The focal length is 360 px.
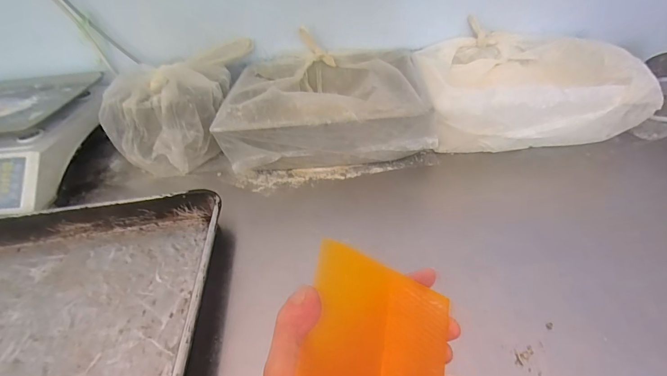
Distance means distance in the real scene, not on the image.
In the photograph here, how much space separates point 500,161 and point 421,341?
1.346 feet

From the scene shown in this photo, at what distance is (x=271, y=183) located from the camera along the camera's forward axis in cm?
57.3

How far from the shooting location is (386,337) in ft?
0.78

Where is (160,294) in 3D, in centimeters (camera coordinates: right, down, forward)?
(-20.4, 12.5, 42.5)

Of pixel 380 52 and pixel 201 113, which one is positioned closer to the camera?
pixel 201 113

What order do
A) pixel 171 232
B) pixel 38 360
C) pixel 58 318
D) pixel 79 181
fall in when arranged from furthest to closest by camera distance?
pixel 79 181 > pixel 171 232 > pixel 58 318 > pixel 38 360

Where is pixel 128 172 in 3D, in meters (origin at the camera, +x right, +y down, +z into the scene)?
(-0.365, -0.027, 0.643)

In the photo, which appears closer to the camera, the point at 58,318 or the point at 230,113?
the point at 58,318

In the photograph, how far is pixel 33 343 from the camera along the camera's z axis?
0.39m

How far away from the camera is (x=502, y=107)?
1.662 feet

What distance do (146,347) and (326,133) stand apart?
1.116ft

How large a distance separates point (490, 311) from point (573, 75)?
1.431ft

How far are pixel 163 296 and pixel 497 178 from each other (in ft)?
1.60

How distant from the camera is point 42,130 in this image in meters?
0.60

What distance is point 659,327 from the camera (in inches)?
13.12

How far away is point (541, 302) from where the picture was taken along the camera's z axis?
0.37 m

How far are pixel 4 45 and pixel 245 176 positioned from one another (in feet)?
3.68

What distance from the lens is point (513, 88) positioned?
0.49 meters

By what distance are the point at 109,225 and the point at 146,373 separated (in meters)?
0.25

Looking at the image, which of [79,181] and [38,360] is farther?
[79,181]

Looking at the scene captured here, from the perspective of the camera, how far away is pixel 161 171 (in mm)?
613

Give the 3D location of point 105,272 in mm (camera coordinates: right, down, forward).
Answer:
(-290, 107, 458)

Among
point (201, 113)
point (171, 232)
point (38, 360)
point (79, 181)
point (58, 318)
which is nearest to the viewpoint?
point (38, 360)
